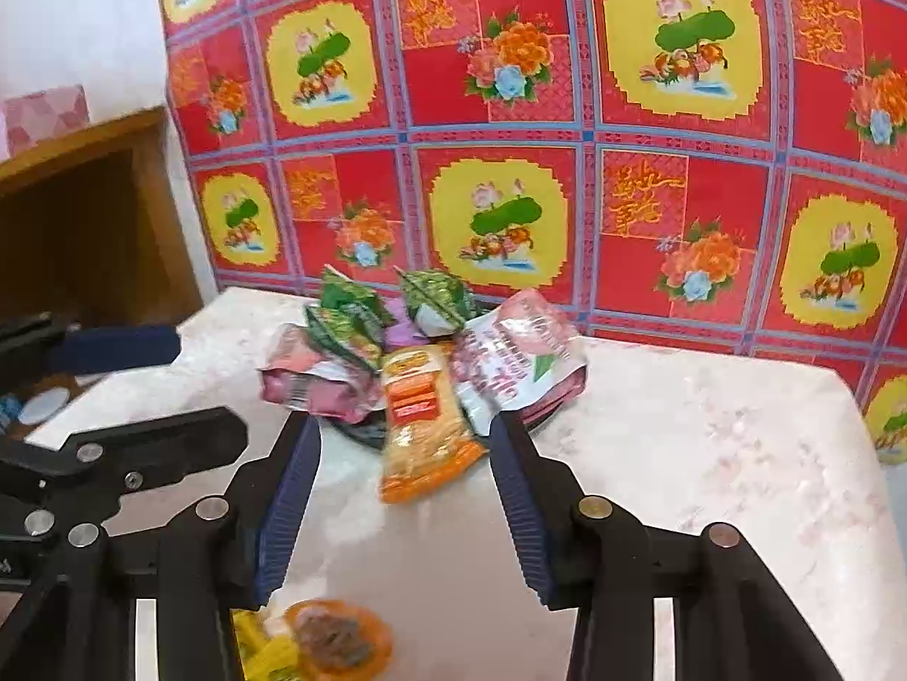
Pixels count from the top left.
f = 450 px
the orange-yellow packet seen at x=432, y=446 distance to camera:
209 mm
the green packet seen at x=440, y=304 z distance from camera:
260 mm
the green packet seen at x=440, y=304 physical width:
41 mm
